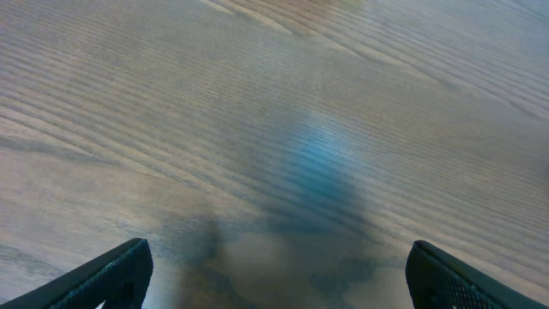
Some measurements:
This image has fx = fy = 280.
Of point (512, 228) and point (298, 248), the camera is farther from point (512, 228).
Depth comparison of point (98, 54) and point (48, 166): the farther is point (98, 54).
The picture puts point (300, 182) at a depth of 20.3 cm.
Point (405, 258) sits 19.0 cm from the camera.
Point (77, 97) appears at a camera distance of 20.2 cm.
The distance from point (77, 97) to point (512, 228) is 34.6 cm.
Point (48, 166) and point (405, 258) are 24.3 cm apart.
